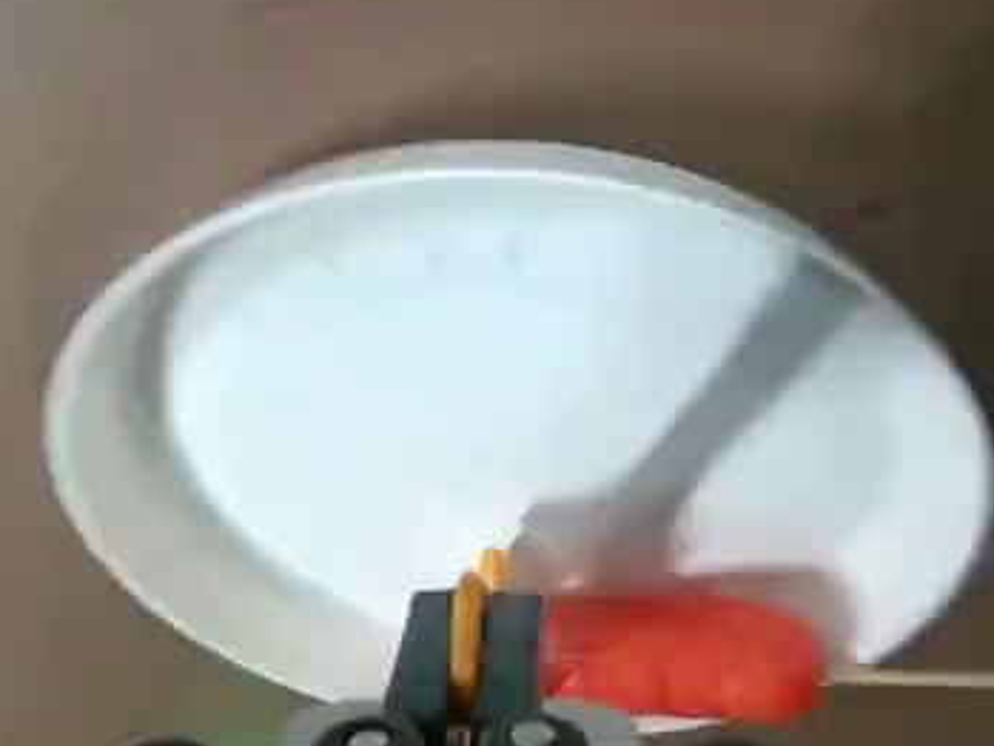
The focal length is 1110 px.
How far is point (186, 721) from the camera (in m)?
0.333
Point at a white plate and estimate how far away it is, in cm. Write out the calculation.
Position in the image: (326, 397)
Edge pixels: (46, 445), (964, 382)
Size in the image = √((964 - 46)² + (445 - 382)²) = 920 px
Real size ≈ 17.8 cm
Depth = focal length × real size / size in the image = 1110 × 17.8 / 920 = 21.5 cm
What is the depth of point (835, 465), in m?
0.215
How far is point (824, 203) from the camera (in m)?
0.189
